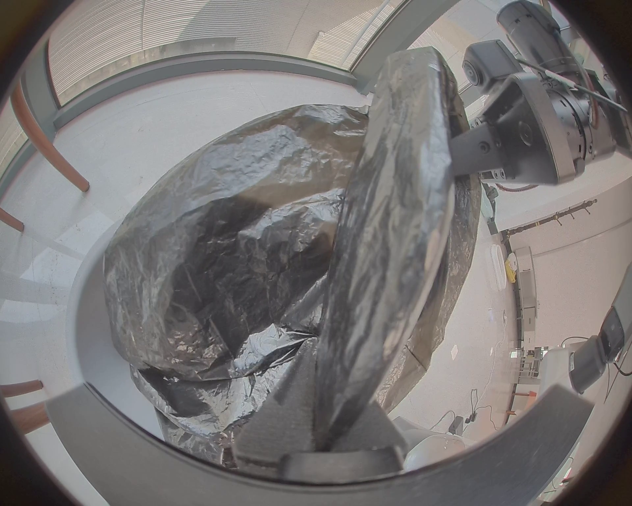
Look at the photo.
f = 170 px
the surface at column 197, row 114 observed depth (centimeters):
34.1
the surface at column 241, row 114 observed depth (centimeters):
40.1
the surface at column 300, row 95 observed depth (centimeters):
52.9
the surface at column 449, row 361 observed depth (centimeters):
54.9
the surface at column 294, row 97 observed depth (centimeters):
51.3
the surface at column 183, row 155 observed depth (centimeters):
31.0
